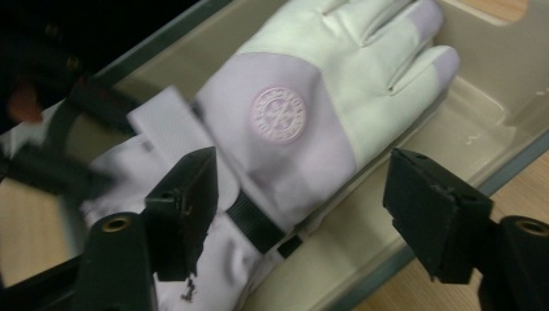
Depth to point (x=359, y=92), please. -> 0.15 m
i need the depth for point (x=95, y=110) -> 0.16 m
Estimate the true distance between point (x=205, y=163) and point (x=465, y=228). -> 0.07 m
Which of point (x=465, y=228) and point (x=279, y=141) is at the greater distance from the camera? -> point (x=279, y=141)
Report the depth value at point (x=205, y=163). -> 0.09 m
